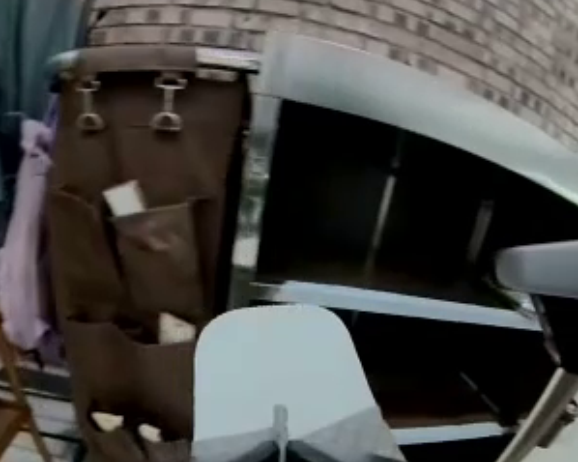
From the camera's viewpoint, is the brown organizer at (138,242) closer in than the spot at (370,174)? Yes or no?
Yes
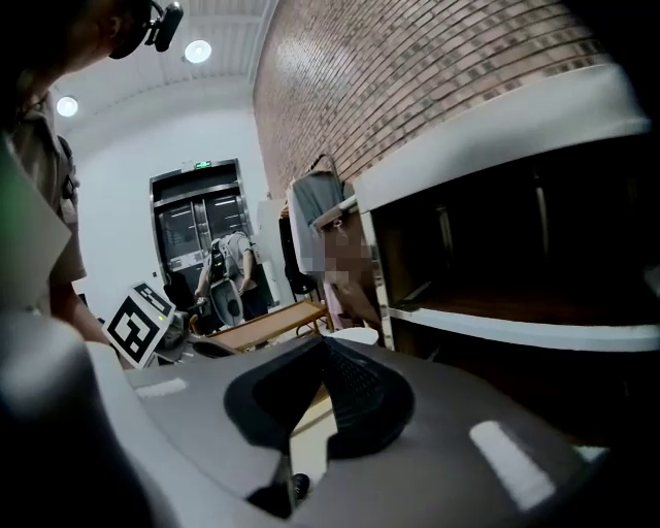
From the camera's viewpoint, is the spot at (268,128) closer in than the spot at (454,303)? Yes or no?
No
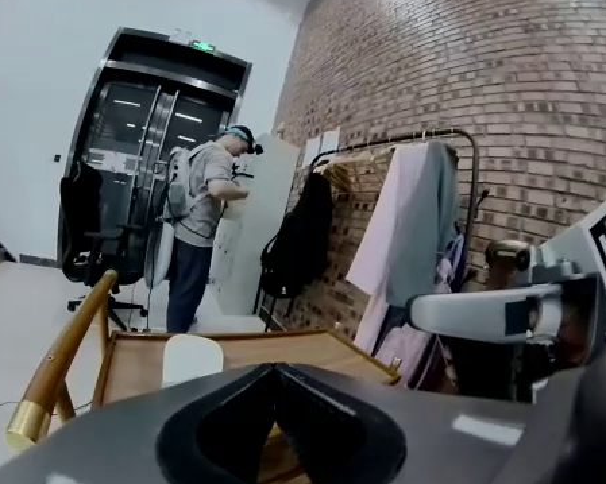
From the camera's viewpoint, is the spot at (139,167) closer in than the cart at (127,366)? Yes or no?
No
